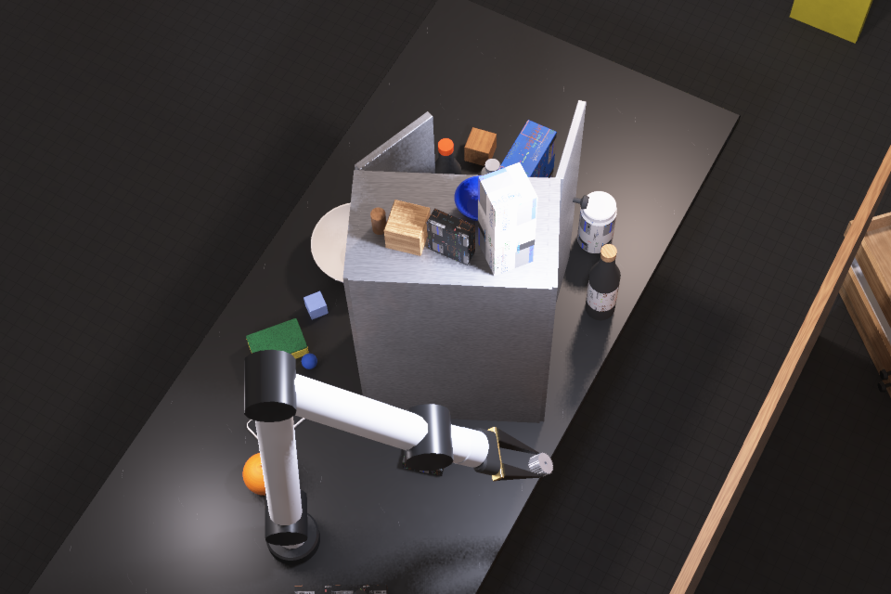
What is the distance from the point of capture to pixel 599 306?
2.95 m

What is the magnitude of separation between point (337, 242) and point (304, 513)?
0.65m

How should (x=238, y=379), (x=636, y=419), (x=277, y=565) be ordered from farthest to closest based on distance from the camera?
(x=636, y=419)
(x=238, y=379)
(x=277, y=565)

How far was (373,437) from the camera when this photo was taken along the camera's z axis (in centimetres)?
228.1

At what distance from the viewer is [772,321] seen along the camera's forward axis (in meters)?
3.85

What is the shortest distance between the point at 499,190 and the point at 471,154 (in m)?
0.91

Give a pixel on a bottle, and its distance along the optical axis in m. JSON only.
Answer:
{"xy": [603, 285], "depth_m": 2.875}

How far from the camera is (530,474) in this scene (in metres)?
2.50

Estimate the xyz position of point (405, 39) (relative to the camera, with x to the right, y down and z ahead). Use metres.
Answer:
(-0.116, -0.738, 4.286)

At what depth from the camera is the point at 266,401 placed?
2.13m

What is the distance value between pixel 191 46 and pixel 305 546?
1986 mm

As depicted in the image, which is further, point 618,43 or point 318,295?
point 618,43

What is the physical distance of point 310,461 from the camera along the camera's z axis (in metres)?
2.87

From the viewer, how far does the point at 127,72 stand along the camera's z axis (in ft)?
13.95

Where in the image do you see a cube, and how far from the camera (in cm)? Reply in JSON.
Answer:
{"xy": [316, 305], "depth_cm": 298.9}

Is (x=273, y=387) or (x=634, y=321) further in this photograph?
(x=634, y=321)

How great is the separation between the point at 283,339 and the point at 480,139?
1.971ft

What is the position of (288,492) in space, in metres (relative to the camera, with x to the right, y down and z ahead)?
(-0.263, 0.327, 2.504)

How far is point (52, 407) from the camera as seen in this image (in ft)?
12.38
